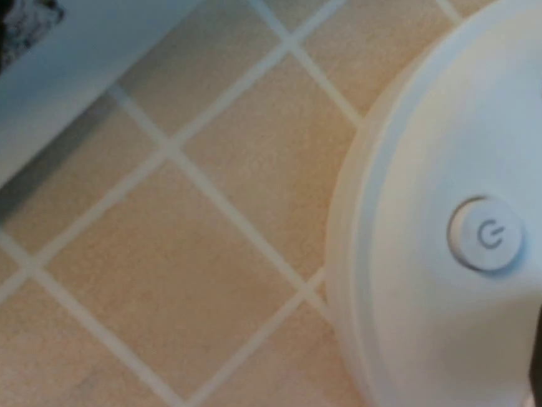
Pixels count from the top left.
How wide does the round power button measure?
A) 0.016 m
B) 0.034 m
A
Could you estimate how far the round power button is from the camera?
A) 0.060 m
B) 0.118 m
B
